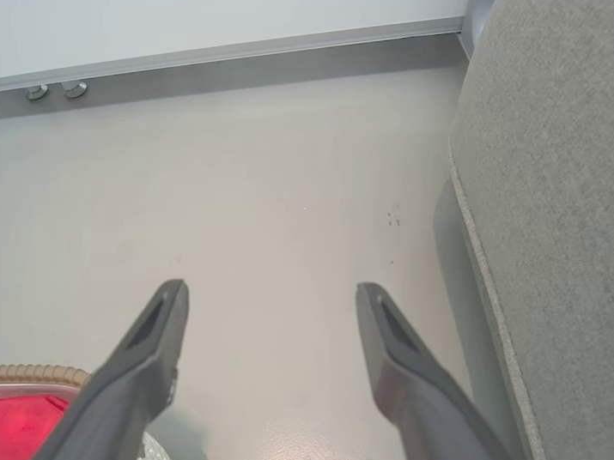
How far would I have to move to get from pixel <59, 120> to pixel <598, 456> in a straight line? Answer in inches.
28.2 inches
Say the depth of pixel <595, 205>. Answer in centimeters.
Close to 19.0 centimeters.
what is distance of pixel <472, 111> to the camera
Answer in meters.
Pixel <472, 111> sits about 0.317 meters away.
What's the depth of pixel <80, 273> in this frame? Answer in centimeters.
It's about 45.6 centimeters away.
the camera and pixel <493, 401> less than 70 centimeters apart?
yes
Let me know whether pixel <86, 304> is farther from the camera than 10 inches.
yes
